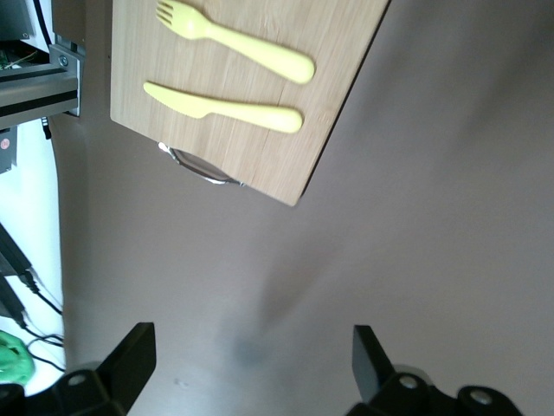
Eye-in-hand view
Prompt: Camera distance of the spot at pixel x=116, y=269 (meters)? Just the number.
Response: 0.544

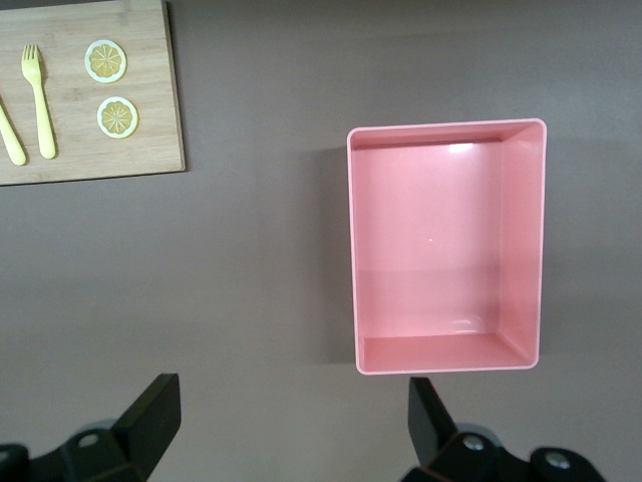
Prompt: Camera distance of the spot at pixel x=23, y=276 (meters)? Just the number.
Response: 0.621

